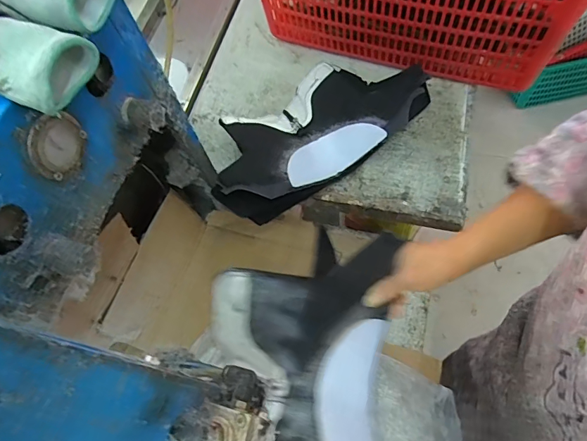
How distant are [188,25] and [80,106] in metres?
0.65

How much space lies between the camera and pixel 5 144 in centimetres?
31.3

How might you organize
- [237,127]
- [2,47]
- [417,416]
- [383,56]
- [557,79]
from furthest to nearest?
[557,79] > [383,56] > [237,127] > [417,416] > [2,47]

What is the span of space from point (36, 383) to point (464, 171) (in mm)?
657

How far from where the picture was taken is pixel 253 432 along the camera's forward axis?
0.26m

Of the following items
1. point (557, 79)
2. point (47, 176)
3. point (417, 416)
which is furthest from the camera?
point (557, 79)

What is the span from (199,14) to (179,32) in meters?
0.07

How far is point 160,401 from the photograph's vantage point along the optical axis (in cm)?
20.9

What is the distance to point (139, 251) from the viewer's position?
619 millimetres

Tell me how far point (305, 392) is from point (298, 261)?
1.098ft

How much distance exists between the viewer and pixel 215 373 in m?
0.31

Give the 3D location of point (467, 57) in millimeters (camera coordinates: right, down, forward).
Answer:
(290, -271, 689)

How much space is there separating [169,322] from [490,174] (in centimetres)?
117.0

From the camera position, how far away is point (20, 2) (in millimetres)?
328

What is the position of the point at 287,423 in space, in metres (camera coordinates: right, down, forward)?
(-0.006, 0.199, 0.401)

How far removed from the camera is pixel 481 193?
4.633ft

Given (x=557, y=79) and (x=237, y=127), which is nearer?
(x=237, y=127)

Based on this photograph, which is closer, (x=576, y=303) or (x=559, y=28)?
(x=576, y=303)

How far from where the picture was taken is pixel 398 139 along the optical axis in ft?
2.31

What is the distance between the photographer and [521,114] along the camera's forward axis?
5.127ft

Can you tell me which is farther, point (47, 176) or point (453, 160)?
point (453, 160)

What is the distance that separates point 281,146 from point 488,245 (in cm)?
35.1

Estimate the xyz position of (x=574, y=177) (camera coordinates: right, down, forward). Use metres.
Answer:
(0.248, -0.038, 0.364)
